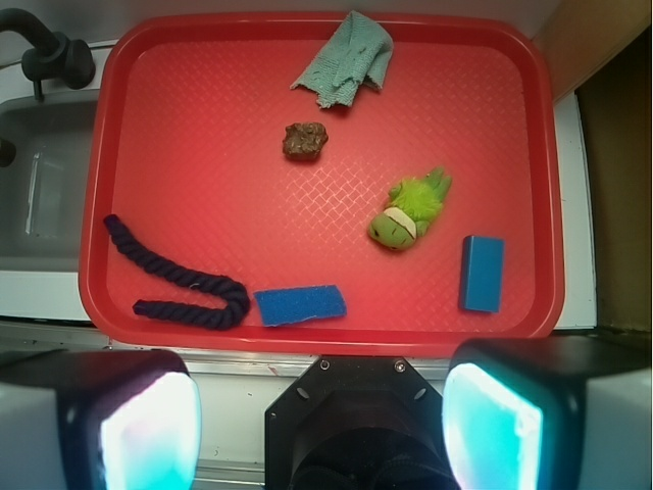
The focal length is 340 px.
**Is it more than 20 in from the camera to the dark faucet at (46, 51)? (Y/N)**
N

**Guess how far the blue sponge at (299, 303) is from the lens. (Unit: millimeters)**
About 274 mm.

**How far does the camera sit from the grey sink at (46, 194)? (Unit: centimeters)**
Looks like 30.5 cm.

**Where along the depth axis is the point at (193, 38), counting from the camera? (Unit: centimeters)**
31.0 cm or so.

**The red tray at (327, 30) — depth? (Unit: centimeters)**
Close to 30.3 cm.

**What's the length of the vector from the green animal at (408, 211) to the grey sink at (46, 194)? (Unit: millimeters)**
Just about 333 mm.

